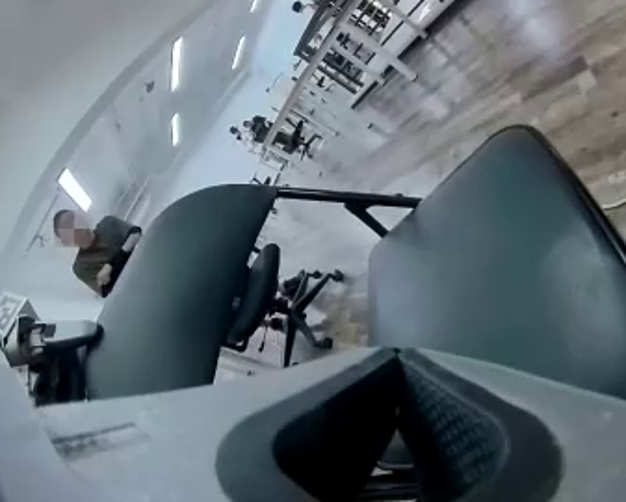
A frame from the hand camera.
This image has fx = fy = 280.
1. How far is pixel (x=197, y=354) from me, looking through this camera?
Looks like 0.361m.
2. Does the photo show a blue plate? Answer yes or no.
no
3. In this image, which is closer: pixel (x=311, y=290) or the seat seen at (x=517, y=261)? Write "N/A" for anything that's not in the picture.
Looks like the seat seen at (x=517, y=261).
